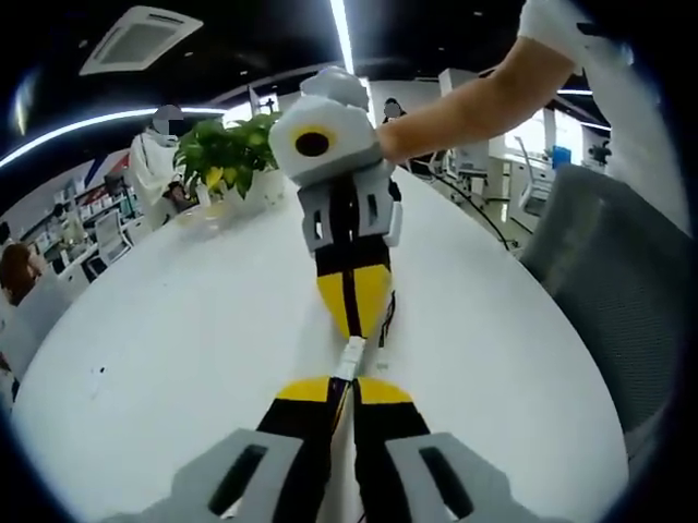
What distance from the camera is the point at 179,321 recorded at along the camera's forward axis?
244mm

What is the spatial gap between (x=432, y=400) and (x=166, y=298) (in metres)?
0.40

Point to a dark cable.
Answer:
(386, 316)

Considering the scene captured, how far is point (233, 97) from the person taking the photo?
394.6cm

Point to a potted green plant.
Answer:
[230, 159]

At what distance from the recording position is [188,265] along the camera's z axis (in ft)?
1.29

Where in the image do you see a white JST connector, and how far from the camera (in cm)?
[350,357], 13.2 cm

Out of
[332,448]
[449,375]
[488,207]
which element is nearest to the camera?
[332,448]

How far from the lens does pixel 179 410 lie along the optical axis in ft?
0.45

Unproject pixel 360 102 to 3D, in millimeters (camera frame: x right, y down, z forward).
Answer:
(11, -122, 134)

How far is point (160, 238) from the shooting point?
2.160 feet

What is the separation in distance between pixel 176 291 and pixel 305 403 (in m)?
0.36

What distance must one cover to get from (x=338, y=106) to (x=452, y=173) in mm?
3572

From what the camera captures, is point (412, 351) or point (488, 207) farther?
point (488, 207)

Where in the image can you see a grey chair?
(617,283)

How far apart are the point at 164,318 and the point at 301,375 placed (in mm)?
240

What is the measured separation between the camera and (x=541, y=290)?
0.684 feet

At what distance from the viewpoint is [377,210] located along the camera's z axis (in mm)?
158

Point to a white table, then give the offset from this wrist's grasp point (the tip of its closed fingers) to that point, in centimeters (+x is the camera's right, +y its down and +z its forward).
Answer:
(164, 338), offset (-23.1, 3.6, 9.4)

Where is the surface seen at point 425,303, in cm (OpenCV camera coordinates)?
(8.4, 3.4, 22.9)

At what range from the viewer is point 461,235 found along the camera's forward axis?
35.1 centimetres

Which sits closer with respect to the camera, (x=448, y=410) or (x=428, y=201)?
(x=448, y=410)
